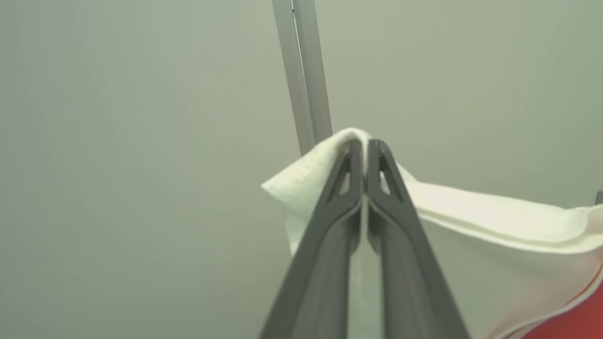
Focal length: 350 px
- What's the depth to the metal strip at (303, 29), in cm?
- I'd say 59.6 centimetres.
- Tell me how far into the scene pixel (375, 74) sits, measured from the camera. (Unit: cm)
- 67.2 centimetres from the camera.
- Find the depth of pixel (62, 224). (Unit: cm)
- Close to 60.3 centimetres.
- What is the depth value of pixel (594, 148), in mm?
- I'd say 989 millimetres.
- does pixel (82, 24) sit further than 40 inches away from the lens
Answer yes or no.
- No
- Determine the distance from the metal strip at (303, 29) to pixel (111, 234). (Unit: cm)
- 47.9 centimetres or so.
